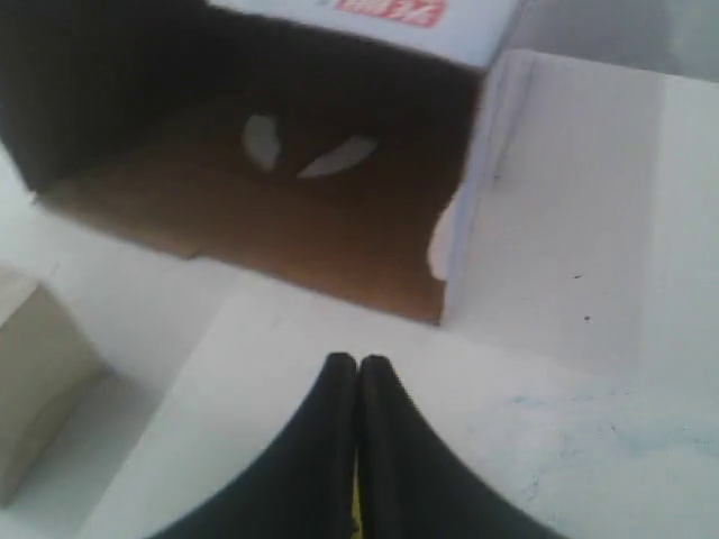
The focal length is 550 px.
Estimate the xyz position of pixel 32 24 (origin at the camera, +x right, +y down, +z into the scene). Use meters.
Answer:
(-0.152, -0.103, 0.260)

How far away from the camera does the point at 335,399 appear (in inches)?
3.60

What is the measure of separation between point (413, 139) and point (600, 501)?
200mm

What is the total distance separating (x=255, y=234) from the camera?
28.0cm

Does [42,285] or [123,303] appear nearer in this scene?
[42,285]

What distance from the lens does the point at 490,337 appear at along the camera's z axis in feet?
0.767

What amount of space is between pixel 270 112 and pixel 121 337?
160mm

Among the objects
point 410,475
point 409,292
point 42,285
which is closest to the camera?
point 410,475

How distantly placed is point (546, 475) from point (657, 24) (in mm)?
318

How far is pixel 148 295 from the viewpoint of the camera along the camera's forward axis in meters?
0.263

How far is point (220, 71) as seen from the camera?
0.359 m

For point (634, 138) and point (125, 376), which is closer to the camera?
point (125, 376)

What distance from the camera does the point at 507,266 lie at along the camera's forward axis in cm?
25.7

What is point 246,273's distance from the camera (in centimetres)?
26.6

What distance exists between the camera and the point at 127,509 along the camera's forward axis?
20.1 centimetres

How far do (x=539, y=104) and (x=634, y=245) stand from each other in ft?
0.371

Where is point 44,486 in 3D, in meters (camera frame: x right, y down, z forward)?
(-0.117, 0.090, 0.208)

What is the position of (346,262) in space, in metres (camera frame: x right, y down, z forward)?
(-0.005, 0.008, 0.264)

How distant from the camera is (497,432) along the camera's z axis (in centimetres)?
20.7

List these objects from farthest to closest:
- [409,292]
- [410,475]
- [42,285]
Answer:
[409,292] > [42,285] > [410,475]

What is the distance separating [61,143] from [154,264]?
9.0 centimetres

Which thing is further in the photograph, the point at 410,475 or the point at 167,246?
the point at 167,246

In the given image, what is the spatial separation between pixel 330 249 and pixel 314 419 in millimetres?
187
